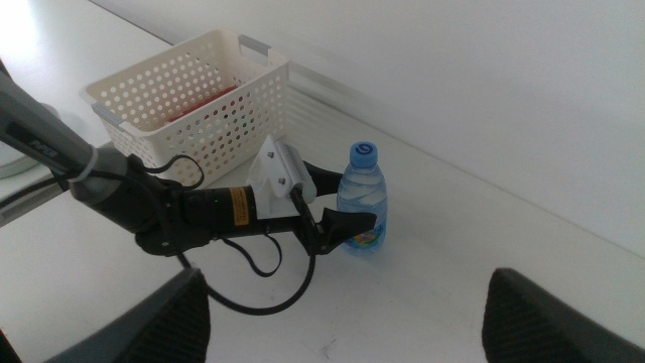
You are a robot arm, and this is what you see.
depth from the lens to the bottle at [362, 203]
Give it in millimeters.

523 mm

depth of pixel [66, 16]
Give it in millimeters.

1176 mm

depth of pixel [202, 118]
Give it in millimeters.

612 mm

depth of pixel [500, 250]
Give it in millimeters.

639 mm

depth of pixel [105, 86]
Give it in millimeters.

674 mm

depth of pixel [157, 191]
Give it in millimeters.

432 mm

